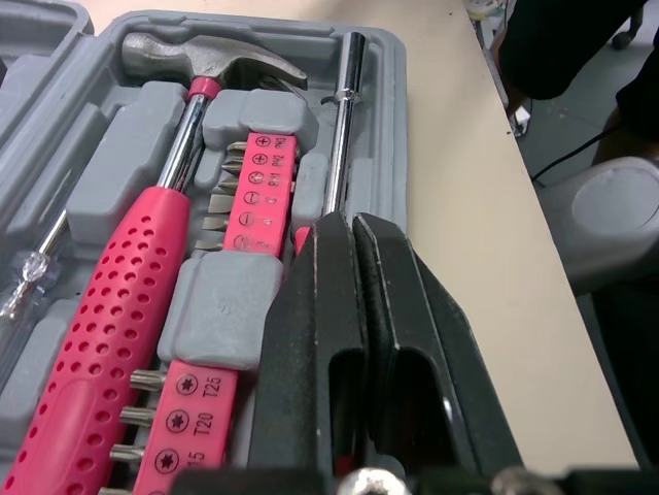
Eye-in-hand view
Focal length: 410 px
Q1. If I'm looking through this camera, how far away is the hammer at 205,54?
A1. 6.2 in

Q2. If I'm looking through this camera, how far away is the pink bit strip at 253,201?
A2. 4.5 in

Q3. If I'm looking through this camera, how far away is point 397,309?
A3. 2.5 in

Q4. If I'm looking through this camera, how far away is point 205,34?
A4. 6.5 in

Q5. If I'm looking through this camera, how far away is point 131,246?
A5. 4.1 in

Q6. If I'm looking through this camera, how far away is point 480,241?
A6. 5.0 in

